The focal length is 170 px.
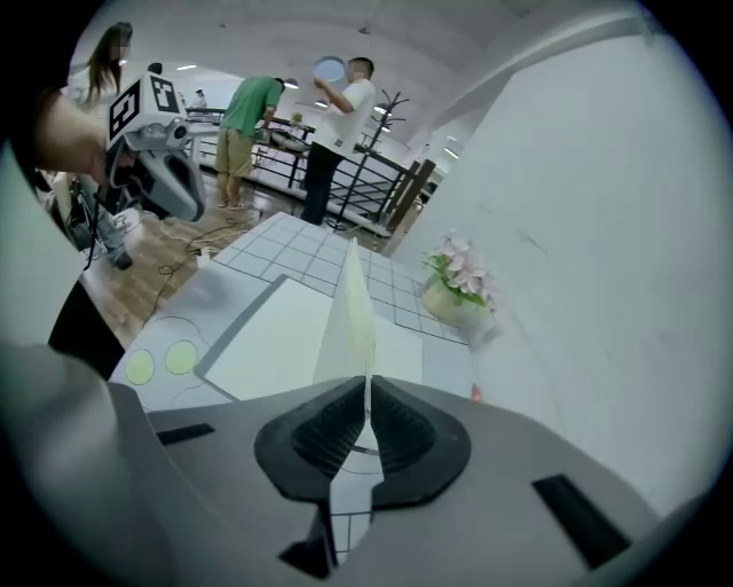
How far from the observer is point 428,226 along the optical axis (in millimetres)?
1018

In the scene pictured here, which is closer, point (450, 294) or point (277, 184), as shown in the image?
point (450, 294)

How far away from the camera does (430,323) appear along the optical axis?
402 millimetres

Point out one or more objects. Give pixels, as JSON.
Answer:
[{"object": "leaf", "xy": [353, 306]}]

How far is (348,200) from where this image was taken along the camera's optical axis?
2.238 metres

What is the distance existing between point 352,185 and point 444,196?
1.492 meters

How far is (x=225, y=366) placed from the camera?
166 mm

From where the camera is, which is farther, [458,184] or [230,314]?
[458,184]

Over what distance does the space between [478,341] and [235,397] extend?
51.2cm

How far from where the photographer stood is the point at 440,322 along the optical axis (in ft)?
1.391

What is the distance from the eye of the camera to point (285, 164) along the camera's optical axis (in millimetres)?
2008

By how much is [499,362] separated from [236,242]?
63.9cm

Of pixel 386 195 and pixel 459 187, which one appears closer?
pixel 459 187

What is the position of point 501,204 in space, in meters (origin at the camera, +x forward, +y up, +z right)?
(0.488, 0.311, 0.469)

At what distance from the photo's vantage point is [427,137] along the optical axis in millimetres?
2814

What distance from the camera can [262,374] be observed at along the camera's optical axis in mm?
183

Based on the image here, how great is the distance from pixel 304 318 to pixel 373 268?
24.8cm

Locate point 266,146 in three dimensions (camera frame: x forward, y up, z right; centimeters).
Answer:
(128.1, 147.8, -104.9)
